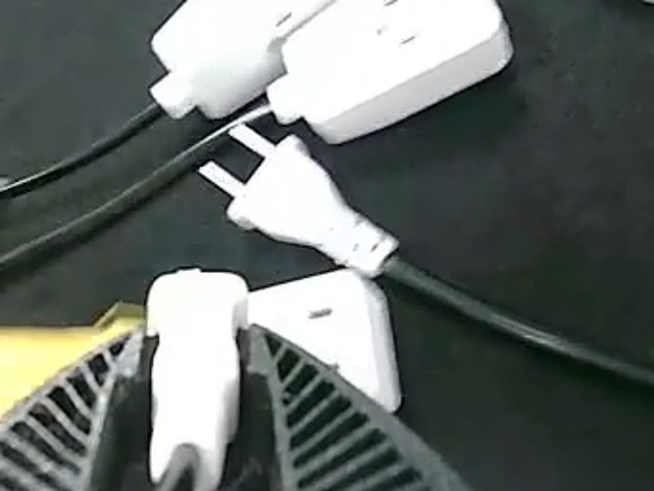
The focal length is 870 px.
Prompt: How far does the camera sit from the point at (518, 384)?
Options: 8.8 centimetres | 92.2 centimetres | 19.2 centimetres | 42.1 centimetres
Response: 19.2 centimetres

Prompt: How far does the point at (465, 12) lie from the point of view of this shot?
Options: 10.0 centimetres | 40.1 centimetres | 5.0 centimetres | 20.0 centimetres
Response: 20.0 centimetres

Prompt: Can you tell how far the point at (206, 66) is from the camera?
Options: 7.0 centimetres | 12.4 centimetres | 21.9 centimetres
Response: 21.9 centimetres

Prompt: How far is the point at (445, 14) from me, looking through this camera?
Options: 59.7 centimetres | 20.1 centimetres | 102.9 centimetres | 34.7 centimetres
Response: 20.1 centimetres

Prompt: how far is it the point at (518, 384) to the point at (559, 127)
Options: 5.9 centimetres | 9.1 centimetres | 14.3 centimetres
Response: 5.9 centimetres

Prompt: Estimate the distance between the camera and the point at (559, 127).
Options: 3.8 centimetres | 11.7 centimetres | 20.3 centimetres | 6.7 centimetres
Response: 20.3 centimetres

